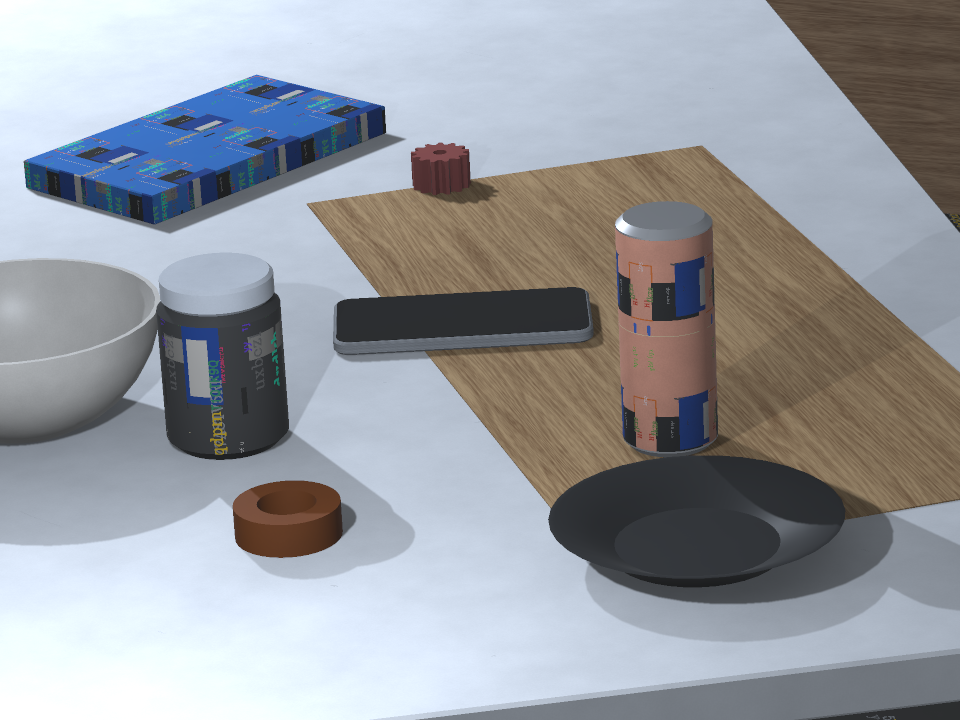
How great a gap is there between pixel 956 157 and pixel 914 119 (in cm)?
7.4

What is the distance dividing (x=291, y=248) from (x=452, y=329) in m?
0.203

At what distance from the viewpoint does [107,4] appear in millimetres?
3044

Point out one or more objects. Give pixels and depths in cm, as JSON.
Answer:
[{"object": "phone", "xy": [462, 321], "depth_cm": 237.2}, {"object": "gear", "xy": [440, 168], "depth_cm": 260.2}]

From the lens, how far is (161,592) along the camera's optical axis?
6.768 ft

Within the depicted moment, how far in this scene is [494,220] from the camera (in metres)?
2.556

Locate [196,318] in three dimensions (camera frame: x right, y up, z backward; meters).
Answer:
(-0.156, 0.023, -2.187)

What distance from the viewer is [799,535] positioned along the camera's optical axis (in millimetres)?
2066

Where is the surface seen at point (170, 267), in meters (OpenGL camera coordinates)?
(-0.173, 0.052, -2.217)

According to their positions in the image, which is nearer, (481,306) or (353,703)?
(353,703)

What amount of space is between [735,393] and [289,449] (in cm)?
25.9

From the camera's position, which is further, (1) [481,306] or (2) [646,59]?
(2) [646,59]

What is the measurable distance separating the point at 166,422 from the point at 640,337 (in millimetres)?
276

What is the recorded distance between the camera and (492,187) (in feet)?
8.577

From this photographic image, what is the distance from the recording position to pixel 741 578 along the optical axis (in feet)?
6.670

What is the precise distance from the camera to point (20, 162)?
2.709 m

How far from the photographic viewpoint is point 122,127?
2705 millimetres

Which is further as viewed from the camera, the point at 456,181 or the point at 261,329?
the point at 456,181
